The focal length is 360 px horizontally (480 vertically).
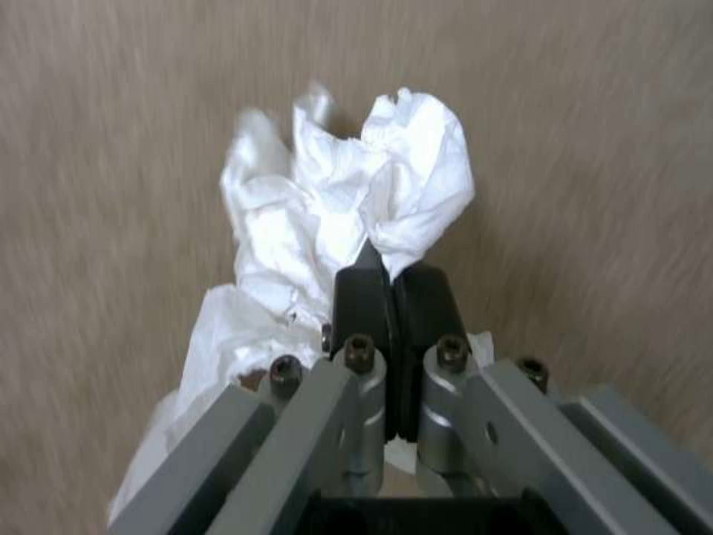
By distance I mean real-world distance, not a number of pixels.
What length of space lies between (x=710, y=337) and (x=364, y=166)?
0.486ft

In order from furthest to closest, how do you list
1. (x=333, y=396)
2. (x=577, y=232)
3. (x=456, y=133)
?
1. (x=577, y=232)
2. (x=456, y=133)
3. (x=333, y=396)

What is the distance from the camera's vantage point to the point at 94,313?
0.175m

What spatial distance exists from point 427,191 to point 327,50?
11.3cm

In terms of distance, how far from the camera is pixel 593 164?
0.167 m

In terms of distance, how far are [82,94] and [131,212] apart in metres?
0.077

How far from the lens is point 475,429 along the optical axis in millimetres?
84

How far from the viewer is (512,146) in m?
0.174

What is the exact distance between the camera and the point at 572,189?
0.165 meters

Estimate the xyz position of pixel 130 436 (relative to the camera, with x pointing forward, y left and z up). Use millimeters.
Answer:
(158, 100, -55)

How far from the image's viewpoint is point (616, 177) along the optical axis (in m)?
0.164

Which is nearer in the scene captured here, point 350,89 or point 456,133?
point 456,133

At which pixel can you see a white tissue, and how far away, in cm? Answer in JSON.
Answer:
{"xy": [350, 208], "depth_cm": 13.9}

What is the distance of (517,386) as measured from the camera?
0.077 m

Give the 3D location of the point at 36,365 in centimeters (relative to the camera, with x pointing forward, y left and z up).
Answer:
(17.1, 15.4, -3.5)

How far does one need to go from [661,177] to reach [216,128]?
8.65 inches

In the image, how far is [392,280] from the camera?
123 millimetres

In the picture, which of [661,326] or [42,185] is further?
[42,185]
